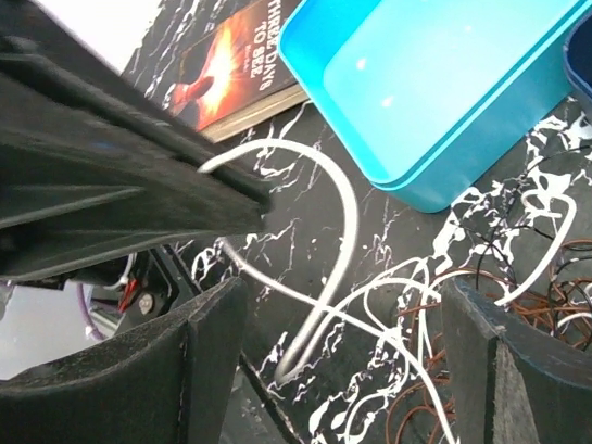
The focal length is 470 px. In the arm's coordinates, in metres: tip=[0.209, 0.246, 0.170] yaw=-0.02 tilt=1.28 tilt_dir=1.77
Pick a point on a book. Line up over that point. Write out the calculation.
Book: at (235, 87)
Spot straight below the gripper: (509, 335)
Offset right in the image: about -0.238 m
Offset up in the image: about 0.256 m
Image right, in the arm's axes = (cos(yaw), sin(yaw)) = (cos(-0.02), sin(-0.02)) = (1.000, -0.020)
Image up, in the arm's axes = (-sin(yaw), cos(yaw)) = (0.020, 1.000)
Move = offset right * image right + offset up * image up = -0.238 * (1.000, -0.020) + 0.256 * (0.020, 1.000) = (-0.233, 0.261) m
Goal = tip + move = (0.209, 0.246) + (-0.233, 0.261) = (-0.024, 0.507) m
Distance to move = sqrt((-0.233)^2 + 0.261^2) = 0.350 m
Lined up already (within 0.02 m)? 0.350 >= 0.02, so no
